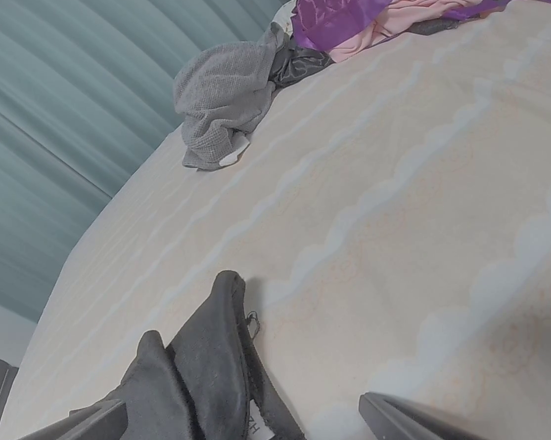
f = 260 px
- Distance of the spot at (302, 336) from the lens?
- Close to 11.1 centimeters.
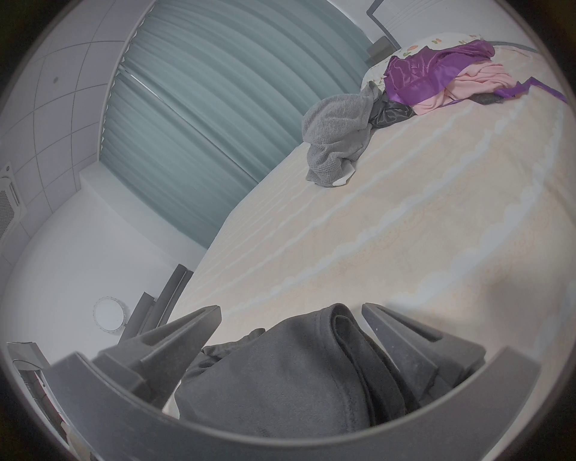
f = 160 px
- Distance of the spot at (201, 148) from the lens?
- Close to 136.5 centimeters.
